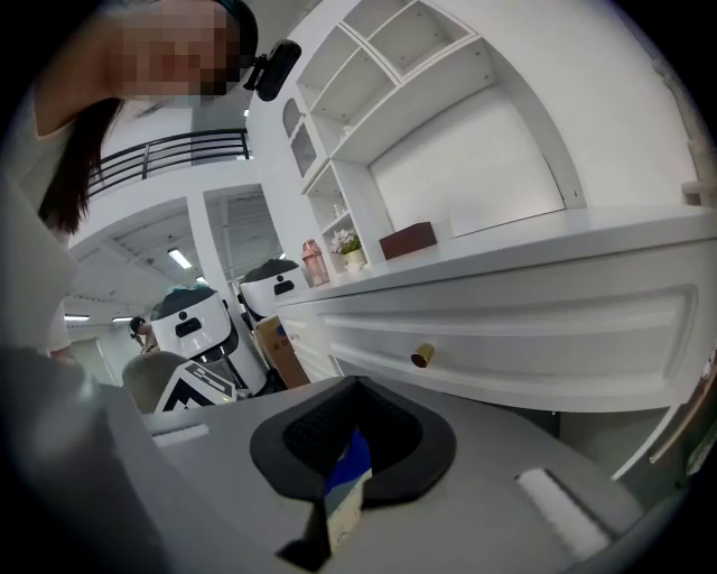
<question>How far away does the brass knob at (422, 355) sit from the point where this was shot?</question>
<answer>Around 16.0 centimetres</answer>
<question>distance the brass knob at (422, 355) and the surface at (356, 323)</question>
<answer>Around 12.4 centimetres</answer>
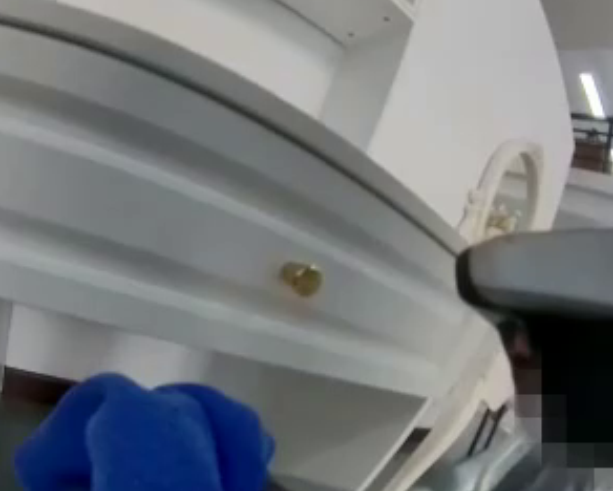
<question>How far away does the surface at (158, 311) sit from the point where this was shot?</question>
<answer>Around 17.0 centimetres</answer>
<question>distance the surface at (288, 246) and the surface at (158, 311)</question>
<answer>Around 9.3 centimetres</answer>
